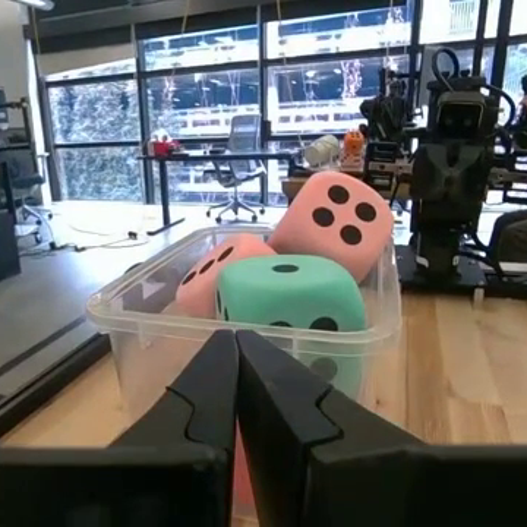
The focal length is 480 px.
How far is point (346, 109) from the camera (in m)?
4.723
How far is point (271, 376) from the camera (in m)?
0.079
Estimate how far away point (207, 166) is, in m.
5.159
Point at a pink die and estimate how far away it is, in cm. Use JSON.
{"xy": [335, 224], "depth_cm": 37.6}
